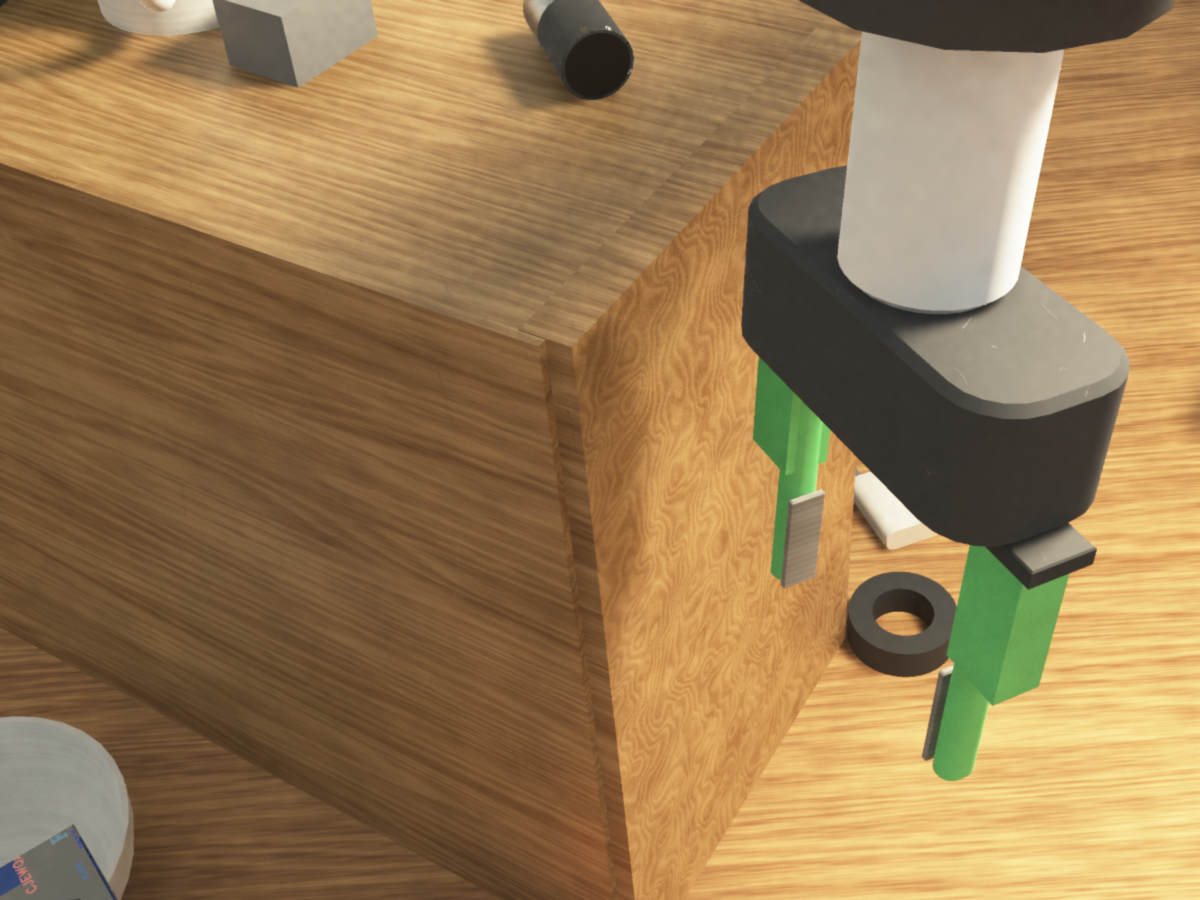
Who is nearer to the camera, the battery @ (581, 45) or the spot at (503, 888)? the battery @ (581, 45)
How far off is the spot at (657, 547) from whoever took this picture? 506 millimetres
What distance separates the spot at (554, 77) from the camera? 517 millimetres
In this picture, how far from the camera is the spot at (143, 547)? 645 millimetres
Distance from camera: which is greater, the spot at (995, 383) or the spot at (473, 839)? the spot at (473, 839)
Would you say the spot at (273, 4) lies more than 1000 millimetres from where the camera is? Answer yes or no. no
